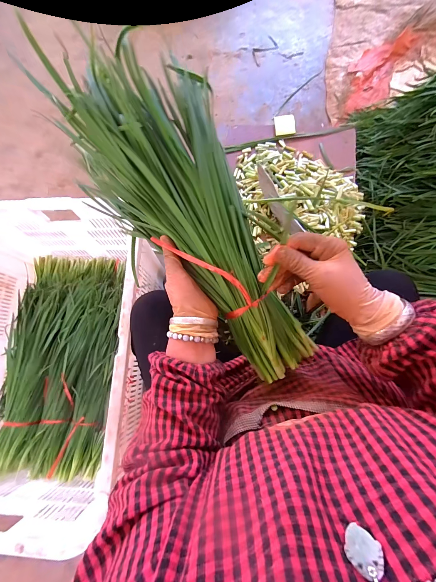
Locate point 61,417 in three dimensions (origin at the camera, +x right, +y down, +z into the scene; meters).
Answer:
(-0.398, 0.321, 0.626)

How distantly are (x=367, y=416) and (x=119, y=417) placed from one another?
0.41 metres

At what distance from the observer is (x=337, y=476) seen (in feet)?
0.65

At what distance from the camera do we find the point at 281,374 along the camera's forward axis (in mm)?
344

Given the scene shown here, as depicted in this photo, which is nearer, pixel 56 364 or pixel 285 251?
pixel 285 251

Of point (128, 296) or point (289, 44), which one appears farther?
point (289, 44)

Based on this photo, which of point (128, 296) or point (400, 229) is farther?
point (400, 229)

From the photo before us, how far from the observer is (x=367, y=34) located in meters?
1.19

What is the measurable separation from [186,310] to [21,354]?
612 millimetres

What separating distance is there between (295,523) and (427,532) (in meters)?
0.07

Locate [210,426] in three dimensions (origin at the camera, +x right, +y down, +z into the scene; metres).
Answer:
(-0.010, 0.174, 0.315)

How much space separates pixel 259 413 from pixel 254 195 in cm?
48.4

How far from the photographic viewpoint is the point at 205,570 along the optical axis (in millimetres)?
147

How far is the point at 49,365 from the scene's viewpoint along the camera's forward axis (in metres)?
0.65

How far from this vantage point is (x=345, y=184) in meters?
0.57

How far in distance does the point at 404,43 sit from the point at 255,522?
178.1 centimetres

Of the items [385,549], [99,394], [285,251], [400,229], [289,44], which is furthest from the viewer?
[289,44]

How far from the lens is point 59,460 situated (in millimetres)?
592

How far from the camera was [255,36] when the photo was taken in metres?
1.26

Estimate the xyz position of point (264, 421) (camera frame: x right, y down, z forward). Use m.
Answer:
(0.058, 0.162, 0.307)

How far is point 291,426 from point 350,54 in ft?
5.36

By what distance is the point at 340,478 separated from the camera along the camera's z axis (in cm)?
19.4

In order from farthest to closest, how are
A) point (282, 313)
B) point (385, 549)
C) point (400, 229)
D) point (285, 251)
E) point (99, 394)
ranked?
point (400, 229)
point (99, 394)
point (282, 313)
point (285, 251)
point (385, 549)
